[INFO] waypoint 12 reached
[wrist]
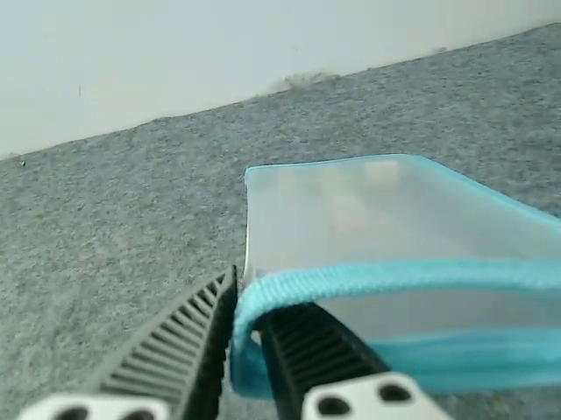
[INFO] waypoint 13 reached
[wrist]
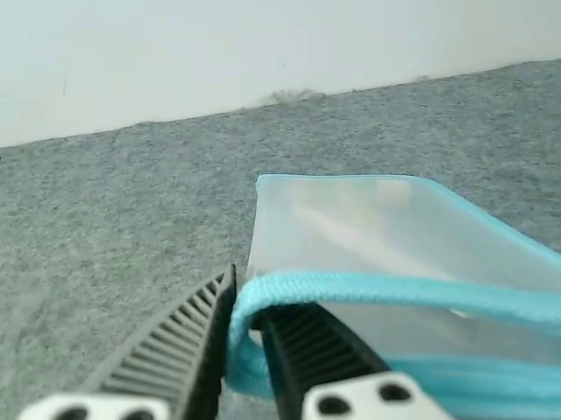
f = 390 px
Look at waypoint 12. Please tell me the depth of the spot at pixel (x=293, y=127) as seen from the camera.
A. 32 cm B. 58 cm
A.
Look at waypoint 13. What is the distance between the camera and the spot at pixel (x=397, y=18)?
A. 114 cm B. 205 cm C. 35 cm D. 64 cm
C.
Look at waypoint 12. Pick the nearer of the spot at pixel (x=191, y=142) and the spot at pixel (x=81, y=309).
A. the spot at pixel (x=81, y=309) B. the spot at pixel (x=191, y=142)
A.
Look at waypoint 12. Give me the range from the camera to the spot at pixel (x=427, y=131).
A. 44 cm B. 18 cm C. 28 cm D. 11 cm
C.
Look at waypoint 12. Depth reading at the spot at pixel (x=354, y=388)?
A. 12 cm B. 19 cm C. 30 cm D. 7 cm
D.
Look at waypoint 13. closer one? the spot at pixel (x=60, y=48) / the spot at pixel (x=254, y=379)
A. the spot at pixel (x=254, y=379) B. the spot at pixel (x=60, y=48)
A.
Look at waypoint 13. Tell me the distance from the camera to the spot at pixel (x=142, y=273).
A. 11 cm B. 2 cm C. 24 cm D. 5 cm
C.
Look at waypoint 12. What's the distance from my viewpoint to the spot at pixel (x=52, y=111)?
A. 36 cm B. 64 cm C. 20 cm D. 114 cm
A.
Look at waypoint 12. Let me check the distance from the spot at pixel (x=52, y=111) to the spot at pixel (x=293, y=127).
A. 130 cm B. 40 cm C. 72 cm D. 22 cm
D.
